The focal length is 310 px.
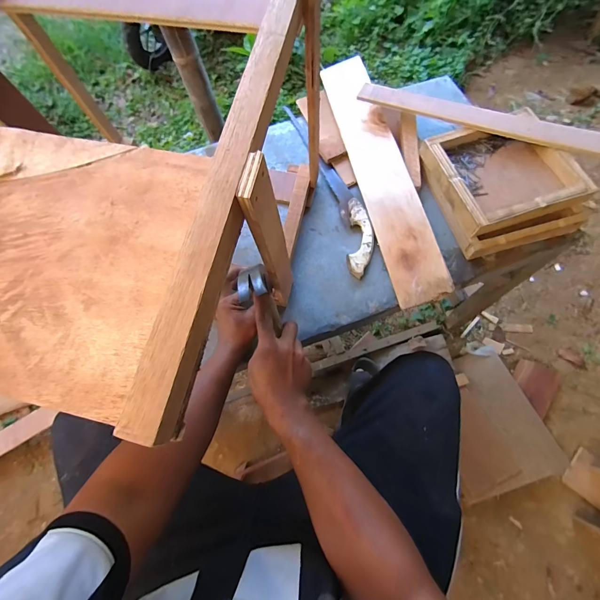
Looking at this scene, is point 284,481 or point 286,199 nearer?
point 284,481

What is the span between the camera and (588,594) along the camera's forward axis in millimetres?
842

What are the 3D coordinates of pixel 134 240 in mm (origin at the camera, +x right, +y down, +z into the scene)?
(-154, -55, 287)

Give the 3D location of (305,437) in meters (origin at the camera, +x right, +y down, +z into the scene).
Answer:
(0.007, 0.172, 0.386)

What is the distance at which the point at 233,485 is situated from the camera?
0.478 meters

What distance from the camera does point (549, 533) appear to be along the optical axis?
879mm

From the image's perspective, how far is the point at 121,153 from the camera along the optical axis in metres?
0.318

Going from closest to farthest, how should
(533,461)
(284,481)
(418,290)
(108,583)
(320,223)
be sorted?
(108,583) < (284,481) < (418,290) < (320,223) < (533,461)

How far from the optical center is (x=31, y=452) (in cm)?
103.7

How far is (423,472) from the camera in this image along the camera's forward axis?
469 millimetres

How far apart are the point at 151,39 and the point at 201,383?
2.185 metres

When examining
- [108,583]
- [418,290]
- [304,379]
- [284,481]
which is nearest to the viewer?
[108,583]

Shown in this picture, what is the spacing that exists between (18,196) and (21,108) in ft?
1.040

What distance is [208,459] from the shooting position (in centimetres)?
99.6

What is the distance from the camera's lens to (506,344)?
1.101m

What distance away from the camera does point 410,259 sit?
589 millimetres

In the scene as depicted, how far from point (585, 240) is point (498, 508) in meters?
1.070

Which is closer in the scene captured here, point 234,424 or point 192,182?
point 192,182

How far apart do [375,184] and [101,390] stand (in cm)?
60.7

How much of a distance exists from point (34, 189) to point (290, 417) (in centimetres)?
37.6

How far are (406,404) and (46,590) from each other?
47.7 centimetres

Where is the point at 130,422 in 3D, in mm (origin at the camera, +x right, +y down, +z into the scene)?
(-116, 84, 212)

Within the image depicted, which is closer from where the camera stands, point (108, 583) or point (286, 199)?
point (108, 583)
